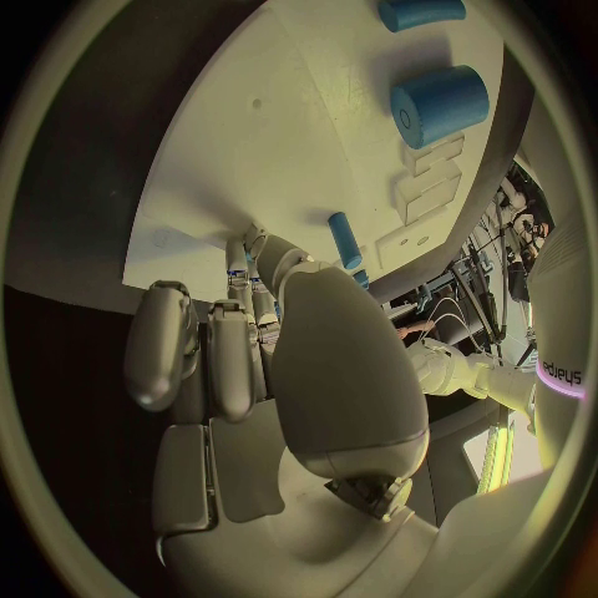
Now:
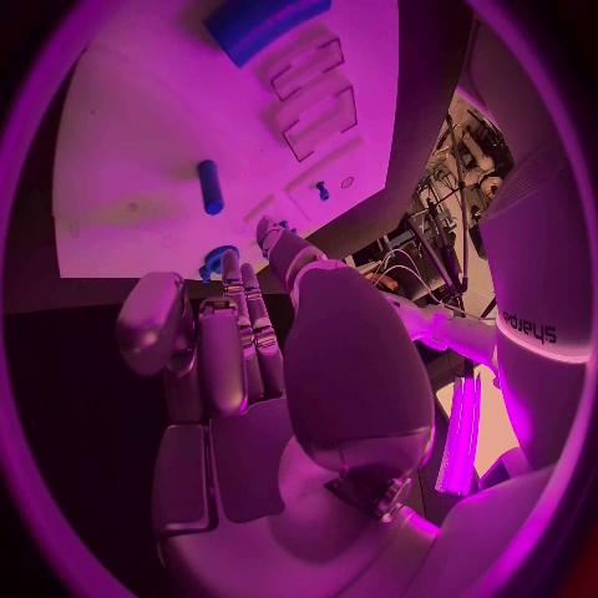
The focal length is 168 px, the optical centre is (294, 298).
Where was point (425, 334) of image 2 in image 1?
[468, 383]
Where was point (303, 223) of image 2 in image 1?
[375, 270]
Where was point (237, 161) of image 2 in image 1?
[354, 214]
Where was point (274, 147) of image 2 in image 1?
[386, 208]
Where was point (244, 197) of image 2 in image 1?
hidden
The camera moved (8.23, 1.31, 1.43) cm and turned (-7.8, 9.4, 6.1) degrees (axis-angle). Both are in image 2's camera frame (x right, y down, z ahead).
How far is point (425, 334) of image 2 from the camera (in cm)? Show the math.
Same point in image 1: (468, 383)
Lens distortion: too large to triangulate
Depth by eye ≈ 39.2 cm
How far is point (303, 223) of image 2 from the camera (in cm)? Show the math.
Same point in image 1: (375, 270)
Lens distortion: too large to triangulate
Depth by eye ≈ 29.7 cm
